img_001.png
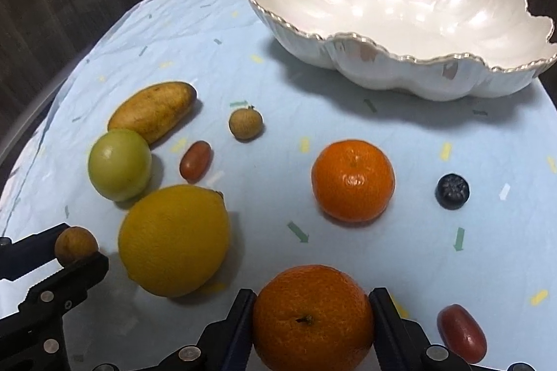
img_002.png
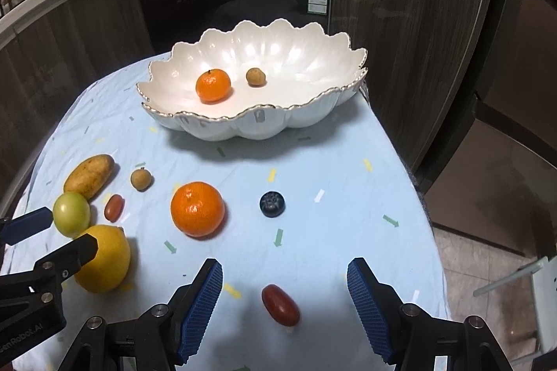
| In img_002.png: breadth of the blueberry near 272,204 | 2cm |
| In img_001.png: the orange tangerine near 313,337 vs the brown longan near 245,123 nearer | the orange tangerine |
